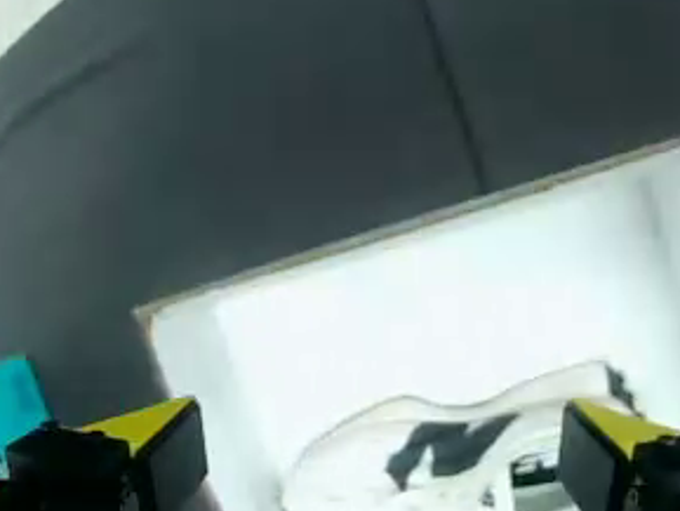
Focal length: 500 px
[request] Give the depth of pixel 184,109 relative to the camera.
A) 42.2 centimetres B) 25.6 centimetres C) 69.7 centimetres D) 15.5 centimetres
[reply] A
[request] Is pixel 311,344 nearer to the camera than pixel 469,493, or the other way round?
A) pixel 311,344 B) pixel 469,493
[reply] B
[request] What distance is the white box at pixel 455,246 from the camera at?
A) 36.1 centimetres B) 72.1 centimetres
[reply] A
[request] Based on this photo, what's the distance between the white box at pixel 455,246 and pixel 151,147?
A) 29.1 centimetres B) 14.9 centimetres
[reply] A
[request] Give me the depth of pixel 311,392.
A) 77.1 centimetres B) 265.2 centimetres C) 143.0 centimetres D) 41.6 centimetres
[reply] D
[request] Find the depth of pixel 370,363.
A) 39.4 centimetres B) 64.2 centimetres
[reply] A
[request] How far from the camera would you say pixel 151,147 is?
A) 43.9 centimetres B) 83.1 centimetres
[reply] A
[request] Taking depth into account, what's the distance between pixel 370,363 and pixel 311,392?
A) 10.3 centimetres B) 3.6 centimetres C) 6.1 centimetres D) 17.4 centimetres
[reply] C
